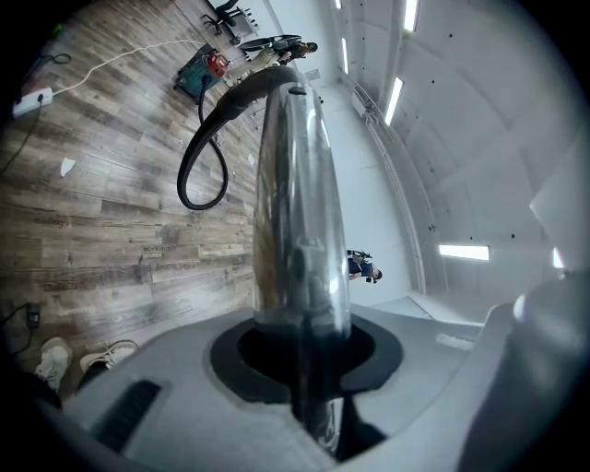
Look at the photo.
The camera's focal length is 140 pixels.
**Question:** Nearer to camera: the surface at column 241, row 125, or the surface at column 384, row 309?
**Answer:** the surface at column 241, row 125

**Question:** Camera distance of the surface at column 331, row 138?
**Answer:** Close to 12.7 ft.

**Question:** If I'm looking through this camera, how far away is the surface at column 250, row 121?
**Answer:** Approximately 6.7 ft.

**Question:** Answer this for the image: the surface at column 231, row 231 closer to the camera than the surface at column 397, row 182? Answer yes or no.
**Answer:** Yes.

